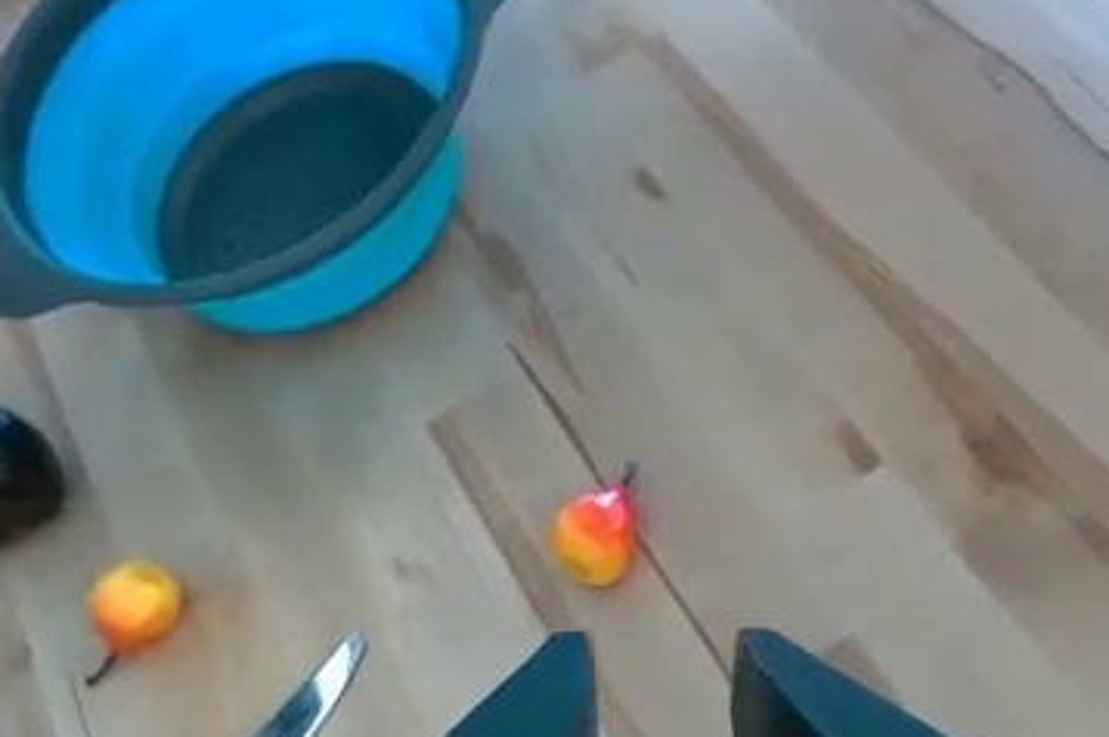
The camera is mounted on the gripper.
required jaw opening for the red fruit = 0.029 meters
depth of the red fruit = 0.339 meters
